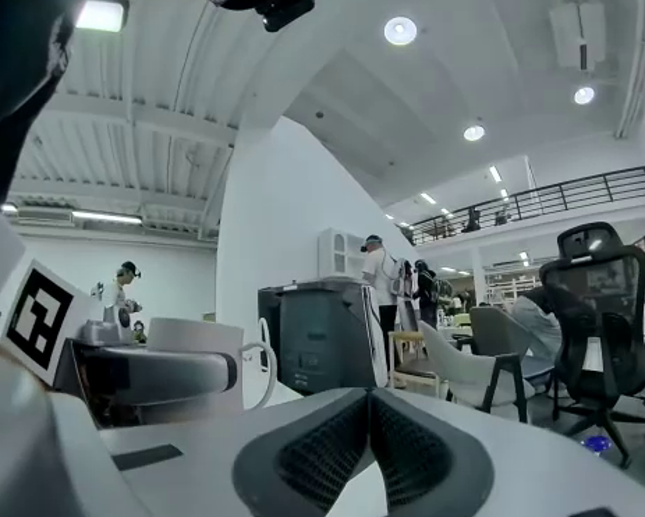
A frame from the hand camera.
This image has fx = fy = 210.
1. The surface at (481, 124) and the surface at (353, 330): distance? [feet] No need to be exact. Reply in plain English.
The distance is about 21 ft.
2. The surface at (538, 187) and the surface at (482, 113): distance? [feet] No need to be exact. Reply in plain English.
The distance is about 8 ft.
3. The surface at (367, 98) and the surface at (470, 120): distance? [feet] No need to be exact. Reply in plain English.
The distance is about 9 ft.
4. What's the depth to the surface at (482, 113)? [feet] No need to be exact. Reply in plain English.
It's roughly 13 ft from the lens.
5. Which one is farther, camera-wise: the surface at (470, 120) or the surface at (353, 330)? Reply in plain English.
Looks like the surface at (470, 120).
